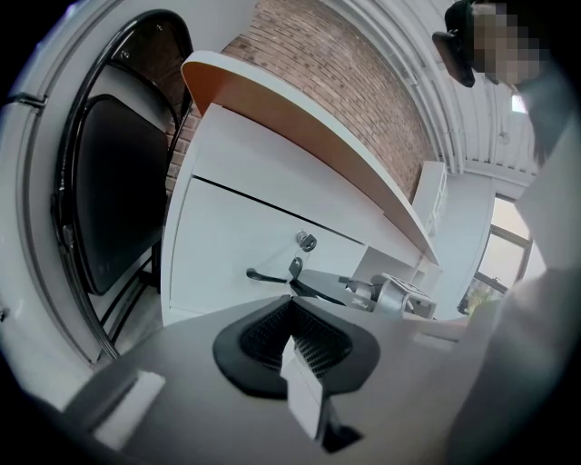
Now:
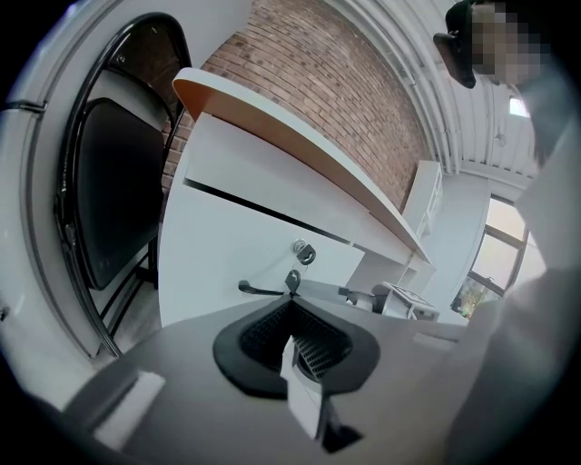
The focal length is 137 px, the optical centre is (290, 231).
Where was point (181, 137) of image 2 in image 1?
[185, 139]
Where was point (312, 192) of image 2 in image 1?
[328, 191]
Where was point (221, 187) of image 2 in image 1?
[232, 184]
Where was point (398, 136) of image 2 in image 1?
[402, 137]
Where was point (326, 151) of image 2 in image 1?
[348, 144]
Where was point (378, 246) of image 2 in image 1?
[390, 248]
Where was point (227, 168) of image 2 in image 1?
[238, 163]
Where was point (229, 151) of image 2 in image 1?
[240, 144]
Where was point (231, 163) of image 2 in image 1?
[243, 158]
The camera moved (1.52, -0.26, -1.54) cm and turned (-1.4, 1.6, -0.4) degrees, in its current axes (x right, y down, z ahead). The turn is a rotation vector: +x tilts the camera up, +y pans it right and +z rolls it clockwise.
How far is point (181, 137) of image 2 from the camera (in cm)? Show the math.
Match in image 1: (185, 139)
Lens distortion: too large to triangulate
Depth ≈ 44.6 cm
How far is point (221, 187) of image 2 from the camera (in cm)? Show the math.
Match in image 1: (232, 184)
Lens distortion: small
Corrected for the turn = (232, 184) rotated by (1.4, -1.6, 0.4) degrees = (227, 179)
Shift in y = 179 - 187 = -8 px, too small to triangulate
Depth ≈ 14.8 cm
